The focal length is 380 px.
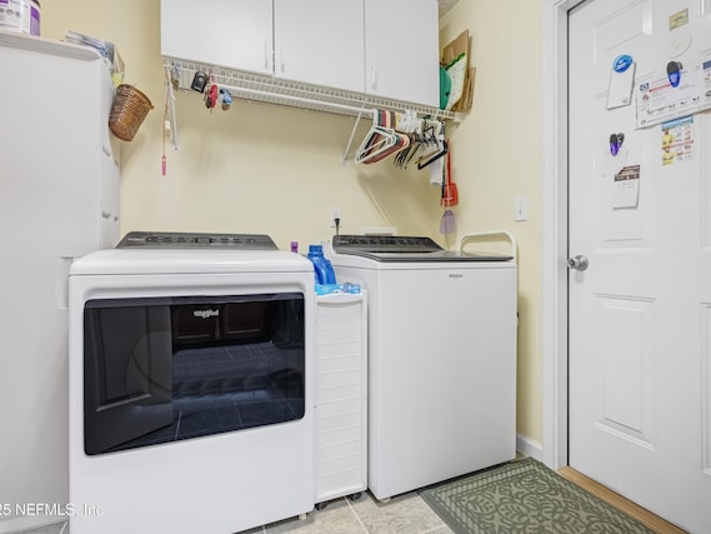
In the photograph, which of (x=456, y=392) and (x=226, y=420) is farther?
(x=456, y=392)

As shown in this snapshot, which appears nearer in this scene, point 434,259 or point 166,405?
point 166,405

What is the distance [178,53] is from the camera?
1596 millimetres

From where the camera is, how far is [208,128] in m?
1.96

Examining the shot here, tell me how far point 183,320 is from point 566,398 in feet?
5.31

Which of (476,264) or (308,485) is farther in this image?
(476,264)

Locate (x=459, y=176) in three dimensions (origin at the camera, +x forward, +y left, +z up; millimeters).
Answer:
(2233, -622, 539)

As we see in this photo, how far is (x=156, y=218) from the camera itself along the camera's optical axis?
6.15ft

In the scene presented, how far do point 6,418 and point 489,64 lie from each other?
8.45ft

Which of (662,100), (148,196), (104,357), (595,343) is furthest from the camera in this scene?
(148,196)

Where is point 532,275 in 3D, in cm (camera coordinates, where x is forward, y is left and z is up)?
(174, -83, -4)

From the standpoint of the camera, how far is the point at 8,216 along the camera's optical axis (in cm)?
130

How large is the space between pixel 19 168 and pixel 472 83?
209 centimetres

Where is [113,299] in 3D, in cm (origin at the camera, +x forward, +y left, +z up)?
(109, 69, -9)

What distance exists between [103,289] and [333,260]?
983mm

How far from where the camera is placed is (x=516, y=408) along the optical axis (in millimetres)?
1803

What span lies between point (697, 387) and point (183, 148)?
7.71ft

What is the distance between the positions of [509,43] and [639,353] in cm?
155

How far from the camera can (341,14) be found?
188 cm

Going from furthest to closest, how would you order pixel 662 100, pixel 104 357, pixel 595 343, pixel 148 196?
pixel 148 196 → pixel 595 343 → pixel 662 100 → pixel 104 357

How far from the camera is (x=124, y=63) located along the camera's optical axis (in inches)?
71.8

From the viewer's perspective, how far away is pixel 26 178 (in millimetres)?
1315

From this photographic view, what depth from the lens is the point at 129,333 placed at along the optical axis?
3.67 ft
